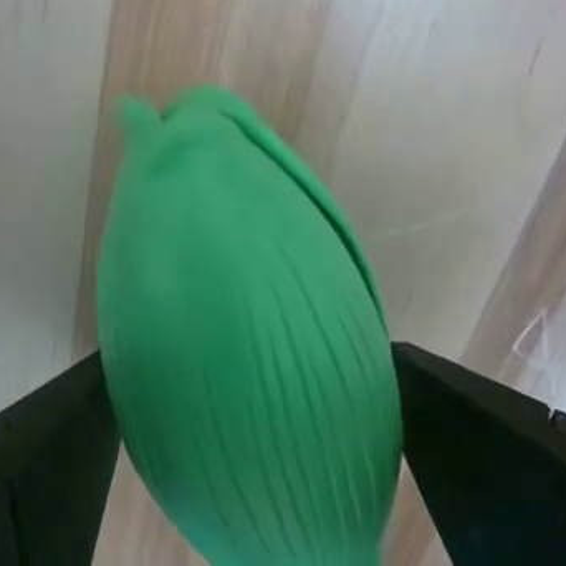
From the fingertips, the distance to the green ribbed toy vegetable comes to 38 mm.
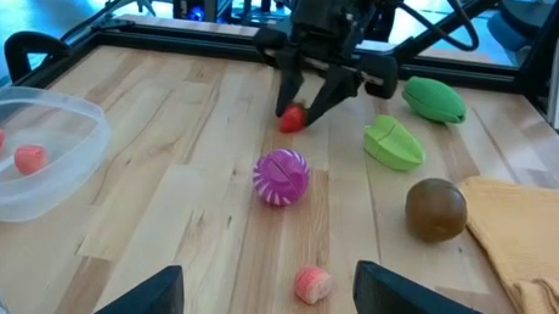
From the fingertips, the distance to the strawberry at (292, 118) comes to 410 mm.
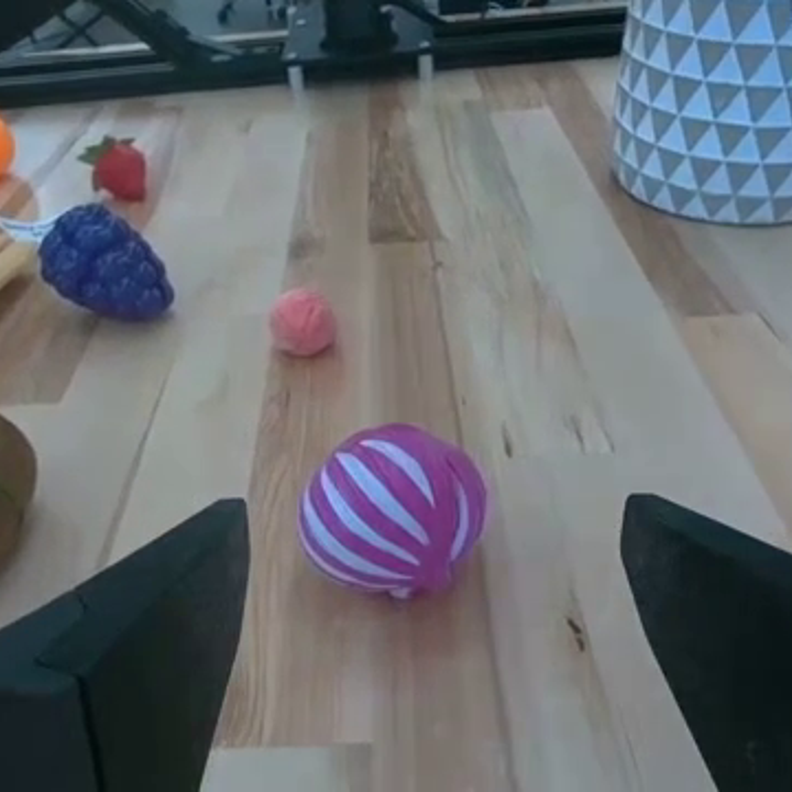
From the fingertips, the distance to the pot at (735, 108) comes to 312 mm.
